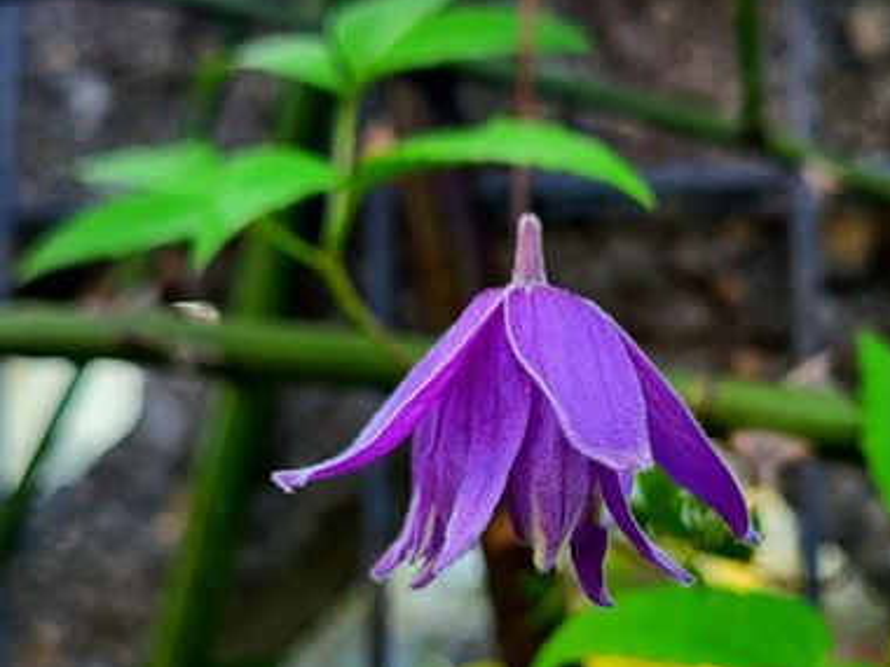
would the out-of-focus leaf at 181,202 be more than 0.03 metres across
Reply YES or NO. NO
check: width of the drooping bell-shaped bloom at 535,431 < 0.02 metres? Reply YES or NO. NO
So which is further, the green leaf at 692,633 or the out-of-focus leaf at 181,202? the out-of-focus leaf
